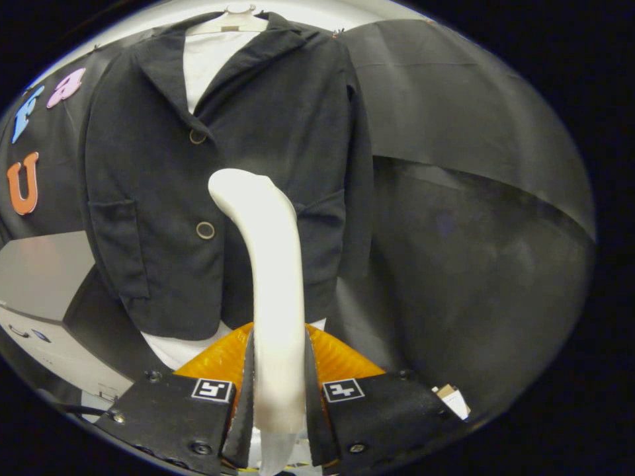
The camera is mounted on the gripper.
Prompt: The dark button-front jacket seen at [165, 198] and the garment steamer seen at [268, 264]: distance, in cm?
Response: 14.9

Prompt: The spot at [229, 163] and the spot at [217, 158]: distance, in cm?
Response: 1.3

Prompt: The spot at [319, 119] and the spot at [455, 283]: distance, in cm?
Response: 44.4

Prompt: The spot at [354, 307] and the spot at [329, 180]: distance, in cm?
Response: 54.6

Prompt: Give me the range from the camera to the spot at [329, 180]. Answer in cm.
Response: 22.0

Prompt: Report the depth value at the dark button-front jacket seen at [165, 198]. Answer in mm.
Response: 174

